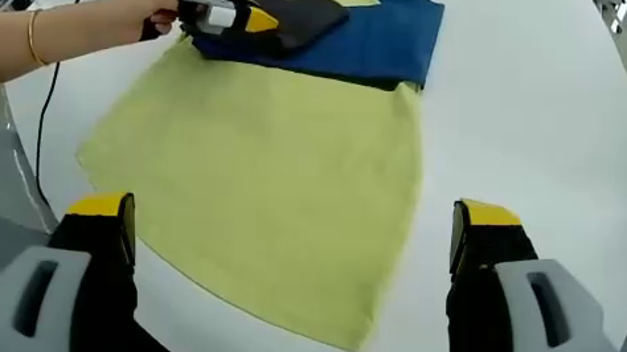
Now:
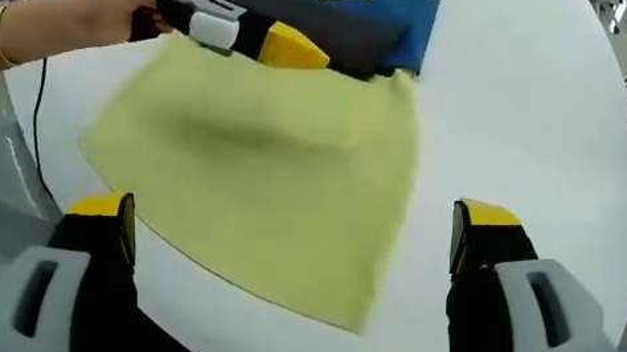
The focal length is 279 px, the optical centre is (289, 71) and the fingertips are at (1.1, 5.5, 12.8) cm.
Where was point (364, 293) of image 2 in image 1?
[363, 317]
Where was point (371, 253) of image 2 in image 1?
[371, 276]
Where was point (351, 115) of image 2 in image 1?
[353, 129]
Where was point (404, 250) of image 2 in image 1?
[405, 271]
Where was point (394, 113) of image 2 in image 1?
[397, 127]
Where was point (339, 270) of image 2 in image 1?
[338, 292]
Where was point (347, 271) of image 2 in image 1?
[346, 293]
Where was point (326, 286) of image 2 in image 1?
[324, 307]
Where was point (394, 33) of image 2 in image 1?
[397, 43]
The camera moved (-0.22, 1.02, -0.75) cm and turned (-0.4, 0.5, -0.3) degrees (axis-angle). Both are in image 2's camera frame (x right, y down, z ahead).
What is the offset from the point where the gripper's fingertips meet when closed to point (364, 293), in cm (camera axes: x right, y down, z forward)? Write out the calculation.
Same point in image 1: (363, 317)
Lens distortion: too large to triangulate
Depth ≈ 14.1 cm
Right of the camera ≈ 5.1 cm
Down from the camera ≈ 15.1 cm
Offset = (right, down, depth) - fingertips = (5.1, 15.1, 14.1) - (1.1, 5.5, 12.8) = (4.0, 9.6, 1.3) cm
Between the fingers? no
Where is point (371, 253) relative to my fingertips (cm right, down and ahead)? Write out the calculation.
Same point in image 1: (371, 276)
Lens distortion: too large to triangulate
Depth ≈ 16.1 cm
Right of the camera ≈ 5.7 cm
Down from the camera ≈ 12.8 cm
Offset = (right, down, depth) - fingertips = (5.7, 12.8, 16.1) - (1.1, 5.5, 12.8) = (4.6, 7.3, 3.3) cm
Between the fingers? no
